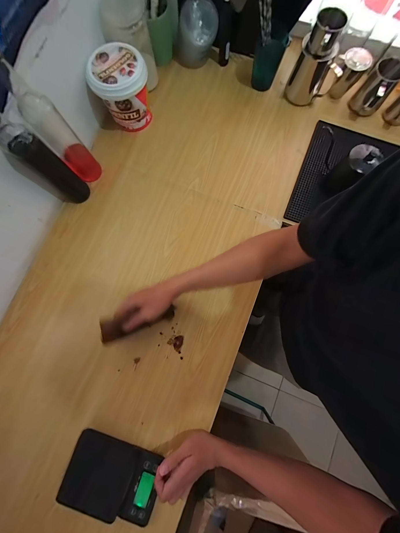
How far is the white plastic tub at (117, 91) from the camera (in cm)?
52.9
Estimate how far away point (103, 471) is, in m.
0.416
